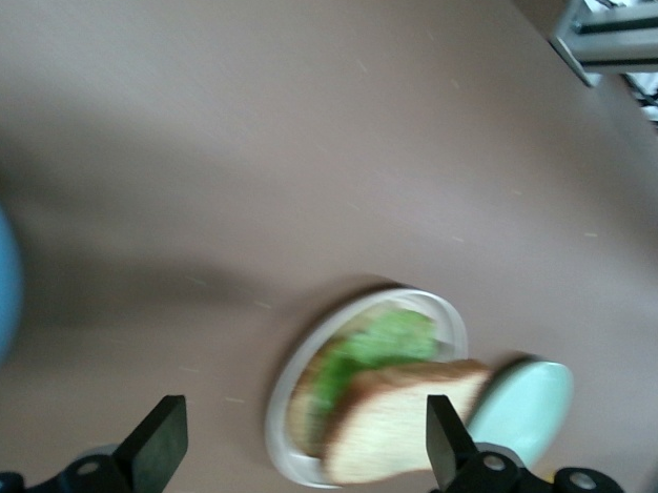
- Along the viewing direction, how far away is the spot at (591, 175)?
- I'd say 45.5cm.
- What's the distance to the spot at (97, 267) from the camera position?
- The spot at (97, 267) sits about 23.5cm away.
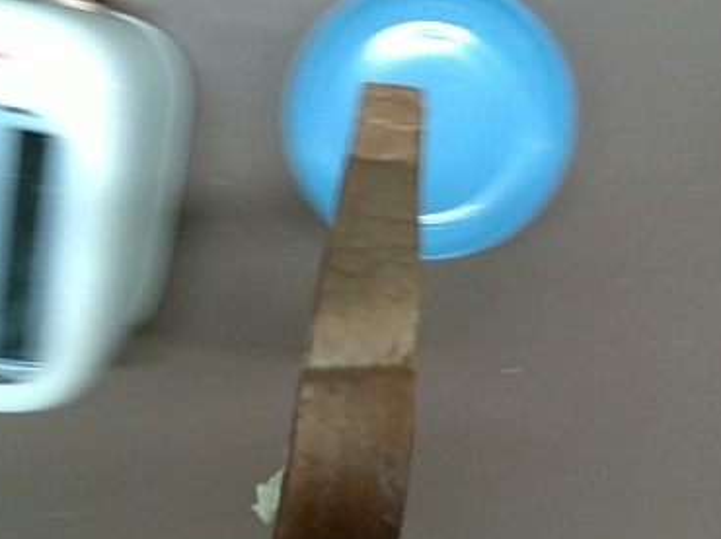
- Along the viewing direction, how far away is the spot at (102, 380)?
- I'd say 59.1cm.
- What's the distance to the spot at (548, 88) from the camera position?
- The spot at (548, 88) sits about 52.9cm away.
